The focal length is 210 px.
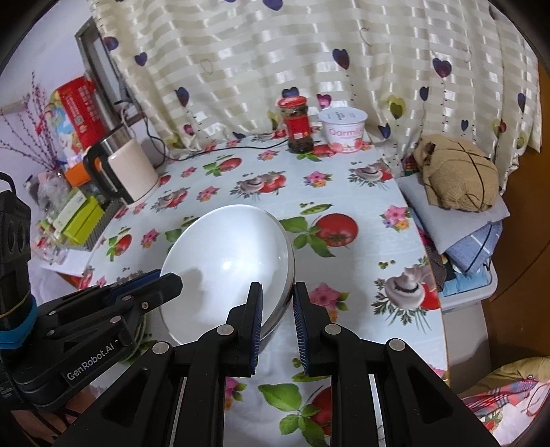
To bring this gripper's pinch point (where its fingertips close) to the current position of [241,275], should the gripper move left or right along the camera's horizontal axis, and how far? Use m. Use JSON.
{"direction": "left", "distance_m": 0.028}

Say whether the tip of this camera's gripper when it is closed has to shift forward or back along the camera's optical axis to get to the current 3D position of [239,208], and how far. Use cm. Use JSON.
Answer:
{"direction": "forward", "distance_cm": 3.0}

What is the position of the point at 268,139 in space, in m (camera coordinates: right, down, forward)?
(-0.018, -0.279, 0.580)

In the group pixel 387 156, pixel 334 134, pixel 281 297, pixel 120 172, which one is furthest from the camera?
pixel 387 156

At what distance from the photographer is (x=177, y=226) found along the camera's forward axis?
0.412 metres

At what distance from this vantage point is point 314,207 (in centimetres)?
35.5

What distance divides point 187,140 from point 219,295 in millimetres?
634

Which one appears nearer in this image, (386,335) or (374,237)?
(386,335)

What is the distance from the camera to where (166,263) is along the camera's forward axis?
159 mm

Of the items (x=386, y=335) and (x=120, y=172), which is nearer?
(x=386, y=335)

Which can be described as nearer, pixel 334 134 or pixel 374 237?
pixel 374 237

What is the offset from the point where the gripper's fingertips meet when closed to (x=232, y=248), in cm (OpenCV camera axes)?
(-3.6, -2.4, 4.4)

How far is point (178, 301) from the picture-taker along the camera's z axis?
0.150 metres

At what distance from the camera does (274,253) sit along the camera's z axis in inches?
5.96

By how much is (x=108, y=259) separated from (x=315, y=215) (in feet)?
1.647

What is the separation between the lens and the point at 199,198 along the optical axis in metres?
0.457

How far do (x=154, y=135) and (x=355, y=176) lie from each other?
60.6 centimetres

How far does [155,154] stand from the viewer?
0.653m

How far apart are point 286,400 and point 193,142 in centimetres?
72.8

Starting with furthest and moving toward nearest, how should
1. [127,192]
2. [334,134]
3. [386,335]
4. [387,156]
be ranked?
[387,156], [127,192], [334,134], [386,335]

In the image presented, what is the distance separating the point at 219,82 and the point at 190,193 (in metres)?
0.315

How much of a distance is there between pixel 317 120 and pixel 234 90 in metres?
0.252

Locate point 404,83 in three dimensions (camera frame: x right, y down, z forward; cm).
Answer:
(34.6, -39.9, 37.4)

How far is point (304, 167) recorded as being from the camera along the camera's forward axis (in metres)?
0.442

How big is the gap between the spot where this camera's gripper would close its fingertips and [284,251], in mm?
26

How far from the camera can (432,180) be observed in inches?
17.40

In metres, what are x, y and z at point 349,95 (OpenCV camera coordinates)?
(0.208, -0.382, 0.466)
